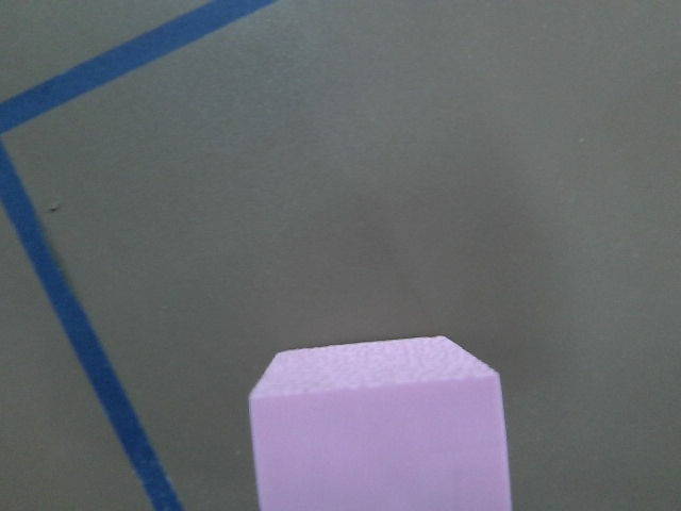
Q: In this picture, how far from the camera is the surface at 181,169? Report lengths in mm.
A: ~181mm
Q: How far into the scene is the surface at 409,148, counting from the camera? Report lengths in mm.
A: ~182mm
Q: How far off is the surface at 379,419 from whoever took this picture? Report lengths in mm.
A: ~118mm
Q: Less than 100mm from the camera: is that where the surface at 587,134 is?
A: No
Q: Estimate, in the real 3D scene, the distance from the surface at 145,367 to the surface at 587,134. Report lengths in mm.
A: ~186mm
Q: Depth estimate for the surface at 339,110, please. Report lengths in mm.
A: ~182mm
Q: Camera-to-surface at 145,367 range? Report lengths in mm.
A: ~181mm
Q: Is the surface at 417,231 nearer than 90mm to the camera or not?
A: No
